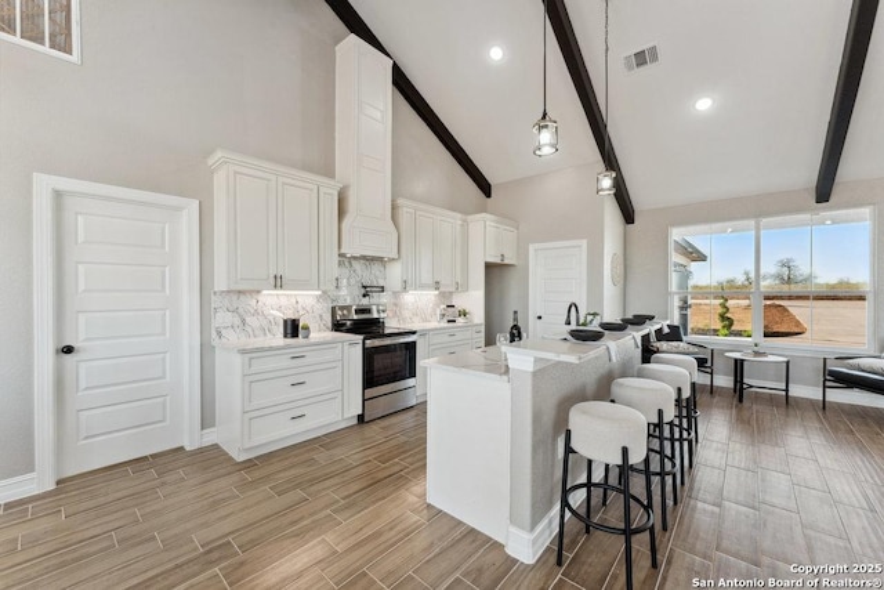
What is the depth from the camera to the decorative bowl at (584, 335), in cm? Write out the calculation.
Edge pixels: (568, 333), (605, 335)
Physical size across the view: about 22.8 cm
Apparent size = sqrt((605 - 568)^2 + (335 - 333)^2) = 37 px
Focal length: about 380 px
Depth = focal length * physical size / apparent size = 380 * 22.8 / 37 = 234.2 cm
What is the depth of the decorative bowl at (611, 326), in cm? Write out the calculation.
Edge pixels: (598, 326), (627, 326)
Physical size across the view: about 23.9 cm
Apparent size = 627 - 598 = 29 px
Depth = focal length * physical size / apparent size = 380 * 23.9 / 29 = 313.2 cm
